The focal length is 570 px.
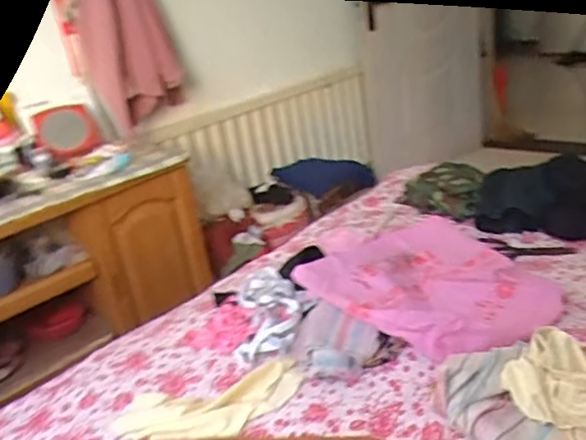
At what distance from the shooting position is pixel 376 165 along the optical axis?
279.8cm

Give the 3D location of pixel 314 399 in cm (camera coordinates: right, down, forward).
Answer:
(3.3, 27.2, 86.4)

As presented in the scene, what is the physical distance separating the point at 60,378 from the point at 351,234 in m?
0.702

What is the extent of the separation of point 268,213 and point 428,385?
1.347 meters

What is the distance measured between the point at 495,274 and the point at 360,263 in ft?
0.795

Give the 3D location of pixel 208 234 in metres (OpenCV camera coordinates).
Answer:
(-0.302, 0.052, 2.051)

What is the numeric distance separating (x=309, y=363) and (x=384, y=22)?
1.725m

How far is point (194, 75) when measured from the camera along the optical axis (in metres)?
1.991

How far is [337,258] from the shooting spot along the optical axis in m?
1.110

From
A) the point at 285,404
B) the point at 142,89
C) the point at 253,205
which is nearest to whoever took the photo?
the point at 285,404

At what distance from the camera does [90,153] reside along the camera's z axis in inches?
67.57

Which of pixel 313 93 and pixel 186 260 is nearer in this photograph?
pixel 186 260

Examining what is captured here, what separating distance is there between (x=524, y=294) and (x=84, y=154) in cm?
130.5

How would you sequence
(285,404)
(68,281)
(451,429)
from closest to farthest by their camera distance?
(451,429) → (285,404) → (68,281)

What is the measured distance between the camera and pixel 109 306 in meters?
1.586

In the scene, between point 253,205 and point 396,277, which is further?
point 253,205

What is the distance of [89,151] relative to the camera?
171.7cm

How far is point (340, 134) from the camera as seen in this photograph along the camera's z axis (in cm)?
260.4

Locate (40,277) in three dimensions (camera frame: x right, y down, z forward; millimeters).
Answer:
(-669, 153, 1512)

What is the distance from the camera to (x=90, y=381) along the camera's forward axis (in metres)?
0.996

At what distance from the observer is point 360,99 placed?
94.99 inches

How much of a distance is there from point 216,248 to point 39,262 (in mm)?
690

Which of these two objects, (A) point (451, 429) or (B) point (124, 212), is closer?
(A) point (451, 429)
